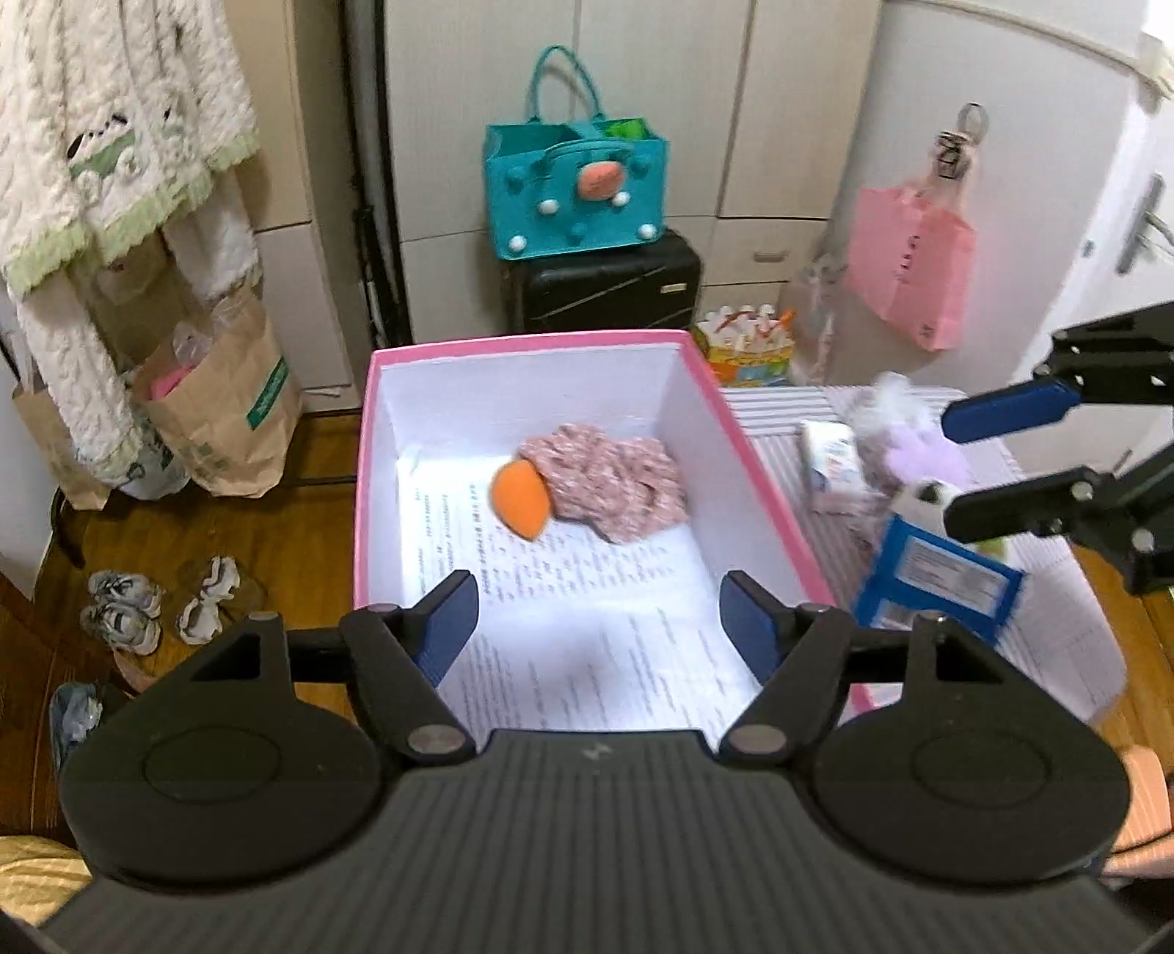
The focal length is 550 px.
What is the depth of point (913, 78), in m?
0.826
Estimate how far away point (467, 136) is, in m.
0.843
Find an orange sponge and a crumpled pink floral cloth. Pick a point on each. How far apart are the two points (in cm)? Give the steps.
Orange sponge: at (521, 502), depth ≈ 34.5 cm
Crumpled pink floral cloth: at (608, 478), depth ≈ 33.6 cm
Gap in the image plane ≈ 5.7 cm
Depth gap = 34.5 - 33.6 = 0.9 cm
Distance = √(gap in the image plane² + depth gap²) = √(5.7² + 0.9²) = 5.8 cm
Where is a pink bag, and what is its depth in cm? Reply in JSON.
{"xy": [910, 265], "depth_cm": 92.0}
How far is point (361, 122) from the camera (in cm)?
92.4
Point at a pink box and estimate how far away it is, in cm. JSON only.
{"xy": [530, 340], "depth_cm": 33.6}
